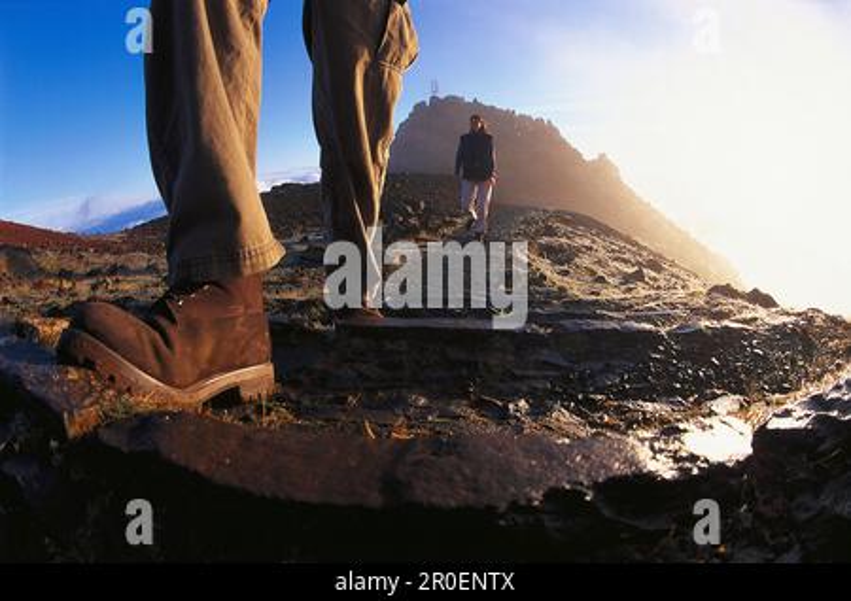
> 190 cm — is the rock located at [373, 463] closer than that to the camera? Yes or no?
Yes
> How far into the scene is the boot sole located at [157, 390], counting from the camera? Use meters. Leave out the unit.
1.552
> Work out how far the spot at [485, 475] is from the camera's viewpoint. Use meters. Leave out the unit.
1.382
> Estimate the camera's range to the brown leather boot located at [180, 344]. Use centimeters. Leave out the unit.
158.5
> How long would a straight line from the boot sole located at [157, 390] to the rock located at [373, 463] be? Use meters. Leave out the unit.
0.340
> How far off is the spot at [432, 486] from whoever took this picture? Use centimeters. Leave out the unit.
135.7
